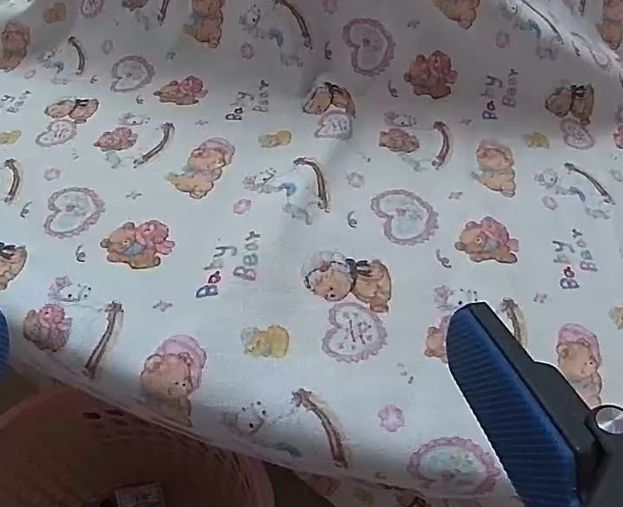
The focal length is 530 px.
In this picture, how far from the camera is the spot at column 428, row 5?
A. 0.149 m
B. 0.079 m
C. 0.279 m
C
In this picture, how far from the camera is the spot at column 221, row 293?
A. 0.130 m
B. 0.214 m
B
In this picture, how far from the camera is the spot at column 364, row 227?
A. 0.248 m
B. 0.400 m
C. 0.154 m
A
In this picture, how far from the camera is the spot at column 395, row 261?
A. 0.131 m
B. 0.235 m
B
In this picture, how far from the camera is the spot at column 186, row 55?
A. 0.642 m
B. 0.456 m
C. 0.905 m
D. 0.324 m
D
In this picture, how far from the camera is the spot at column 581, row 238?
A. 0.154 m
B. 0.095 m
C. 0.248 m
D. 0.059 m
C
